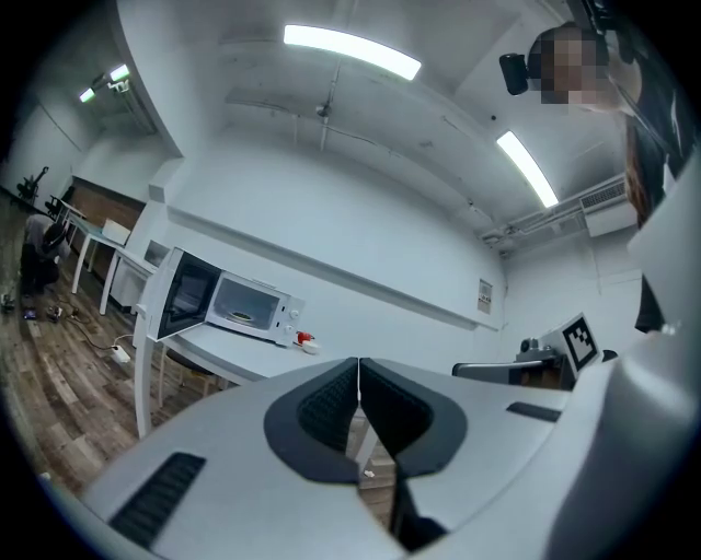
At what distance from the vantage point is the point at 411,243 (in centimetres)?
212.9

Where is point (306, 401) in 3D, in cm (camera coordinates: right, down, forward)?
(-2.0, 5.3, 6.1)

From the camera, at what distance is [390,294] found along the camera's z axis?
2.037 meters

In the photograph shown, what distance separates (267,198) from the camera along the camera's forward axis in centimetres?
168.3

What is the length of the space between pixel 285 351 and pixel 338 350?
3.903 feet

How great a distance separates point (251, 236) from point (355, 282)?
1287mm

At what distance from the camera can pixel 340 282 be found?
1.889m

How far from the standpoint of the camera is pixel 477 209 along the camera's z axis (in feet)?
6.635

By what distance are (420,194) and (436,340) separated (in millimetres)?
2250

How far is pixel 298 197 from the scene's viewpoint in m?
1.787

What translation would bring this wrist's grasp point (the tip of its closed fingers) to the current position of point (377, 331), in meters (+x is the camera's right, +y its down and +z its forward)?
(0.297, 0.576, 1.812)

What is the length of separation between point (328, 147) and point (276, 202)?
1.168 m

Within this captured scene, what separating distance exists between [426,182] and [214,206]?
9.282 ft

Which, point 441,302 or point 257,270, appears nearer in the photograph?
point 257,270

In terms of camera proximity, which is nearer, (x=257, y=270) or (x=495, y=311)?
(x=257, y=270)

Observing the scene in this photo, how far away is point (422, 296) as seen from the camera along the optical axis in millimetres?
2064

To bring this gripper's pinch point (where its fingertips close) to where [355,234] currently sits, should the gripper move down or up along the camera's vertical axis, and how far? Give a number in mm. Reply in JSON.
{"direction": "up", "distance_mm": 593}

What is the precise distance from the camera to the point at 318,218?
1820mm

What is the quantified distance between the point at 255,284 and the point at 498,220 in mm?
3555

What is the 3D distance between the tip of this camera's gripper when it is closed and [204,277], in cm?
64.0

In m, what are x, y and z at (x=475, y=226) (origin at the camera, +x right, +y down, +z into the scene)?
(2.226, -0.955, 2.489)

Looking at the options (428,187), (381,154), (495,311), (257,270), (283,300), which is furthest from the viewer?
(495,311)

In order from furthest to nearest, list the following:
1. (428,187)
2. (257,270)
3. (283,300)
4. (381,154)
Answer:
(428,187)
(381,154)
(257,270)
(283,300)

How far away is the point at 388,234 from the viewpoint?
2044 millimetres

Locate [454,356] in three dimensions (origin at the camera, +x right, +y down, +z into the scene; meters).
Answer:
(1.579, 1.184, 2.189)

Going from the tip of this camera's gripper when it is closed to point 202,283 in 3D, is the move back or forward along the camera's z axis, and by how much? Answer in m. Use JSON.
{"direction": "forward", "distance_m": 0.363}
